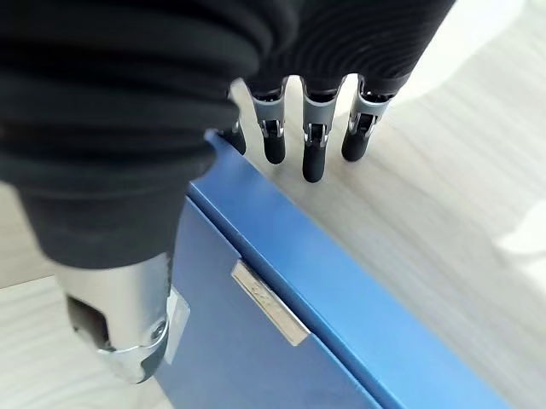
1. Work out how far the point at (107, 280) is from the point at (326, 238). [centimeters] A rough figure will do.
9 cm.
2. distance from camera to the point at (107, 280) (centimeters)? A rough figure will do.
7 cm.
3. Need depth of the point at (250, 66) from the camera. [centimeters] A rough figure will do.
6 cm.
4. Quick one: depth of the point at (326, 238) (centimeters)? A rough figure will do.
13 cm.
5. Depth estimate for the point at (161, 258), please. [centimeters] A rough figure will do.
7 cm.
